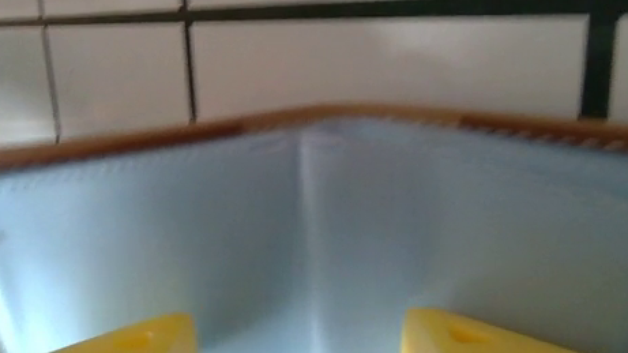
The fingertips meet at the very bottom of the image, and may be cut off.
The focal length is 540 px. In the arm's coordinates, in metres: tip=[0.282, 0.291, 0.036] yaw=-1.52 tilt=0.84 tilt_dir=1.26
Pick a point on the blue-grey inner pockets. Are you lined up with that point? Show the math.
Blue-grey inner pockets: pixel (301, 232)
Going straight down, the gripper lands at: (358, 306)
Offset right in the image ~ -0.011 m
Offset up in the image ~ 0.013 m
Image right, in the arm's axes = (cos(yaw), sin(yaw)) = (cos(-1.52), sin(-1.52)) = (0.051, -0.999)
Image up, in the arm's axes = (-sin(yaw), cos(yaw)) = (0.999, 0.051)
Move = offset right * image right + offset up * image up = -0.011 * (0.051, -0.999) + 0.013 * (0.999, 0.051) = (0.012, 0.012) m
Target = tip + move = (0.282, 0.291) + (0.012, 0.012) = (0.294, 0.303) m
Length of the move = sqrt(0.012**2 + 0.012**2) = 0.017 m
Lined up (within 0.02 m)? 0.017 < 0.02, so yes
